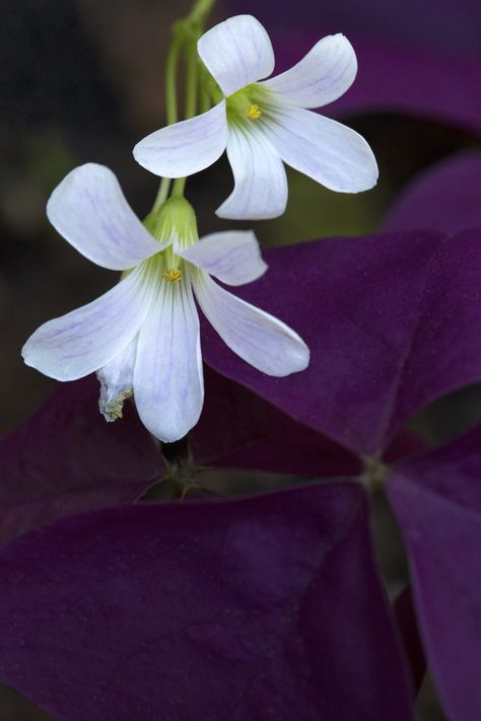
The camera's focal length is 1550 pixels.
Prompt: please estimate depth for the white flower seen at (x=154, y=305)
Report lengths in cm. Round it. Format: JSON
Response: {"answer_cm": 14}

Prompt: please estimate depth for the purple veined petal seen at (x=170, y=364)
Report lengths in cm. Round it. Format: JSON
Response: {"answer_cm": 13}

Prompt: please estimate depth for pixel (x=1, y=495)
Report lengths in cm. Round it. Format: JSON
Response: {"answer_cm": 14}

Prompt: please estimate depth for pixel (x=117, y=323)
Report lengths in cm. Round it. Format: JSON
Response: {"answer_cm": 14}

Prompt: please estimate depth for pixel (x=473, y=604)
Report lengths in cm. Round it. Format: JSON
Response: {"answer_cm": 12}

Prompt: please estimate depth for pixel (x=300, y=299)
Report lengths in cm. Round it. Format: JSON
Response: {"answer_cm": 14}

